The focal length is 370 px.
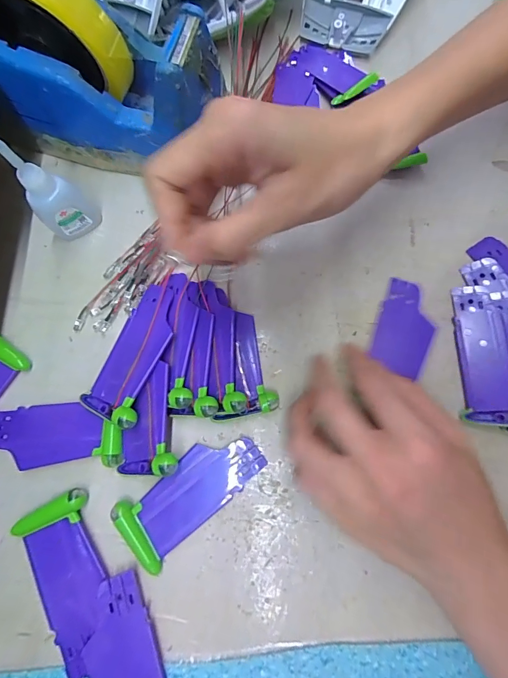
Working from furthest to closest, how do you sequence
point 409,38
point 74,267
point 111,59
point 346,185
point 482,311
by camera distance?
point 409,38, point 74,267, point 482,311, point 111,59, point 346,185

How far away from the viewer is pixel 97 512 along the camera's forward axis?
243 millimetres

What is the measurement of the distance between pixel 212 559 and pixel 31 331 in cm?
19.3

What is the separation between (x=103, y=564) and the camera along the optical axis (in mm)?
234

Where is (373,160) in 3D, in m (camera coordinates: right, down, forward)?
(0.056, -0.084, 0.162)

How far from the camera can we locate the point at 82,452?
0.24 meters

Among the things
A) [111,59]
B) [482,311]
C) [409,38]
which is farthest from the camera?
[409,38]

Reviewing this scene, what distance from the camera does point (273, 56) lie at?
0.978 feet

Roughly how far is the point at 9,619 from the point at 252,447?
16.8 centimetres

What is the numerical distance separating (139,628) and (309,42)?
439mm

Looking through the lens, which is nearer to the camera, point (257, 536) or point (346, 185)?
point (346, 185)

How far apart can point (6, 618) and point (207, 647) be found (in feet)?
0.39

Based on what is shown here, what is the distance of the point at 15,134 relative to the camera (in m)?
0.28

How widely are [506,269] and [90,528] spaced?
0.32 m

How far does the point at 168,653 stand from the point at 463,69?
1.151ft

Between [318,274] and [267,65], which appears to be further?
[267,65]

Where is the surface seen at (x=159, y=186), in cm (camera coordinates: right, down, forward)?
(-4.2, -7.0, 15.9)

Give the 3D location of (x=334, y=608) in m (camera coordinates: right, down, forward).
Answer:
(0.046, 0.150, 0.228)

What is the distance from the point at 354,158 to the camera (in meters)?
0.16

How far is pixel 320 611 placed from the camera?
0.749 feet

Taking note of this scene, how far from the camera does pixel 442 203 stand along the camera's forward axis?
0.887 feet

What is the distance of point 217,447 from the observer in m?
0.25

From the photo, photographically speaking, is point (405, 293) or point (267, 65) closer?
point (405, 293)
